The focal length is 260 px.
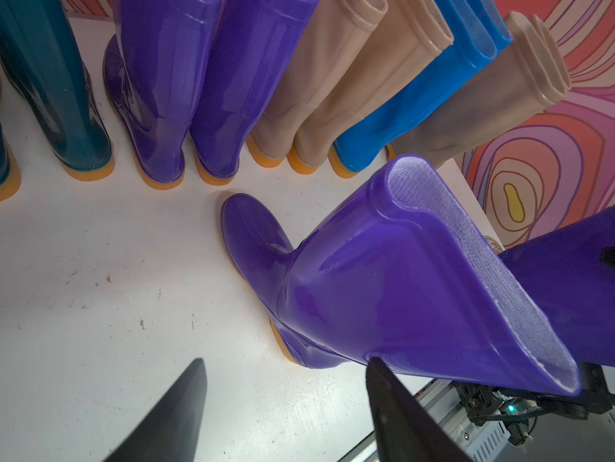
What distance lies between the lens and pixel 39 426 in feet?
0.735

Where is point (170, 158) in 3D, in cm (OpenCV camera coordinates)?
(-16.5, -8.2, 29.4)

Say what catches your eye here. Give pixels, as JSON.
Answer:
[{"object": "lone purple boot", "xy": [375, 280]}]

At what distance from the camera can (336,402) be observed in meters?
0.363

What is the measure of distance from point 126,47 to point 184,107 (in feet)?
0.178

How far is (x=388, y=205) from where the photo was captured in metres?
0.145

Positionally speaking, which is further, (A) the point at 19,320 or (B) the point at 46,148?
(B) the point at 46,148

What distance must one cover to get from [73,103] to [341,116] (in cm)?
30.7

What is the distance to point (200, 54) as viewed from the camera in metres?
0.172

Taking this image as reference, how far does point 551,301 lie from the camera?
351 mm

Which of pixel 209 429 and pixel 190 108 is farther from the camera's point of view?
pixel 209 429

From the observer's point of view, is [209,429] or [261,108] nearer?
[261,108]

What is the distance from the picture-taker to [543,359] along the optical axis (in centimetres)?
15.6

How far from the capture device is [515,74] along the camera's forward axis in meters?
0.388

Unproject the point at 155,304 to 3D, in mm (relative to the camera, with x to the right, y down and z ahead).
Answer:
(-186, 84, 300)

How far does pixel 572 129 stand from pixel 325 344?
69.0 cm

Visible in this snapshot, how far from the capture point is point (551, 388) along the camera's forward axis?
15.5cm

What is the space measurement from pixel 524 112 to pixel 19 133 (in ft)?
2.240
